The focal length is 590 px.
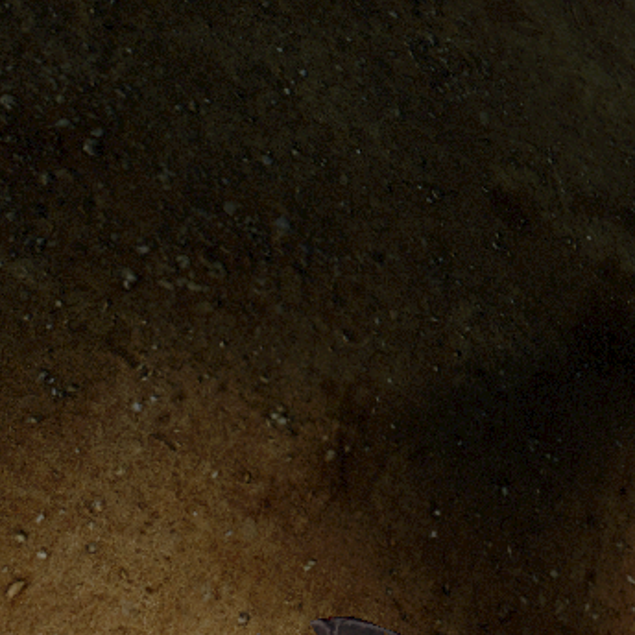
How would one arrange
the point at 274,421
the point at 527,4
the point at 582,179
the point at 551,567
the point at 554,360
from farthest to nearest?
the point at 527,4 > the point at 582,179 > the point at 554,360 > the point at 551,567 > the point at 274,421

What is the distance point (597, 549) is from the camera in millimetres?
4304

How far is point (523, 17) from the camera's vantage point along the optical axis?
721 centimetres

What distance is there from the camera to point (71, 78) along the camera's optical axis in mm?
4202

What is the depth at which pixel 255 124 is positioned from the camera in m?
4.69

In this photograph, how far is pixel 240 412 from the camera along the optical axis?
3760mm

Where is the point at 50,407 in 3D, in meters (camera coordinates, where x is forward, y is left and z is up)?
(3.41, 1.47, -0.49)

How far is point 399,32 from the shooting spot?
19.6 ft

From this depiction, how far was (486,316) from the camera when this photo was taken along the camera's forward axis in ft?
15.8

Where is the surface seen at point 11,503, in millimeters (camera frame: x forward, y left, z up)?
(3166, 1547, -939)

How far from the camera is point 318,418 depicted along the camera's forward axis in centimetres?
394

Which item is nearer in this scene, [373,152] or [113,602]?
[113,602]

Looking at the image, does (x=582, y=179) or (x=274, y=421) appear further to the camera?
(x=582, y=179)

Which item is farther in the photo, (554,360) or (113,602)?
(554,360)

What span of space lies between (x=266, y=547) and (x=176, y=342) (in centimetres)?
134

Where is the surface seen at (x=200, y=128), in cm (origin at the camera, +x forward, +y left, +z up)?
(446, 87, 144)

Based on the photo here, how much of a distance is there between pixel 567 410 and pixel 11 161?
175 inches

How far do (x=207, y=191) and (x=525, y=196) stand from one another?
3.14 metres

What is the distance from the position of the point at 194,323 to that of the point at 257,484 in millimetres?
1084

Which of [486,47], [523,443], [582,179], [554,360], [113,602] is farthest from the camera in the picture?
[486,47]

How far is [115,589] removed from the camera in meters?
3.16

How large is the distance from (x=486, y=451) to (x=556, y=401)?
90 cm

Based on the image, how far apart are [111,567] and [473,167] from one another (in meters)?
4.43
